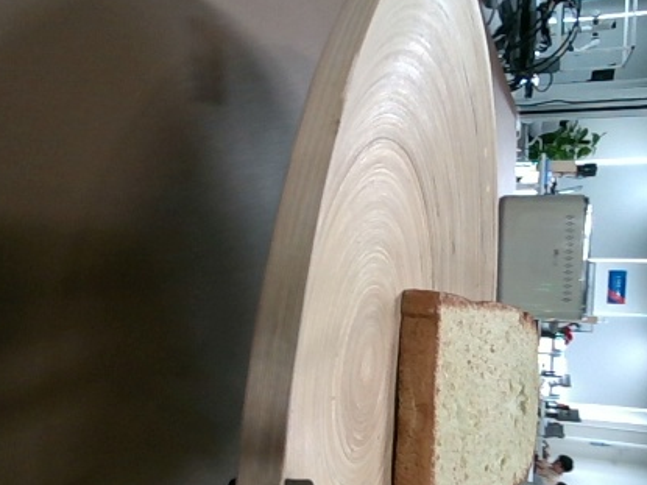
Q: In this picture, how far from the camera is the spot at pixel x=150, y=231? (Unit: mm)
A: 192 mm
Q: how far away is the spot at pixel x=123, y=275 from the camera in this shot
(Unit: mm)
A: 179 mm
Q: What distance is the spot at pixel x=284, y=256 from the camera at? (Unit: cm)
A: 10.8 cm
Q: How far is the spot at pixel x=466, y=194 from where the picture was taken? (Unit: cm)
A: 30.2 cm
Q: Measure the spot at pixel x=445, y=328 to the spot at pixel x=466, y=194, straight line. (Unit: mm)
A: 79 mm
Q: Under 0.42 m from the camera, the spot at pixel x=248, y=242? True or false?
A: true
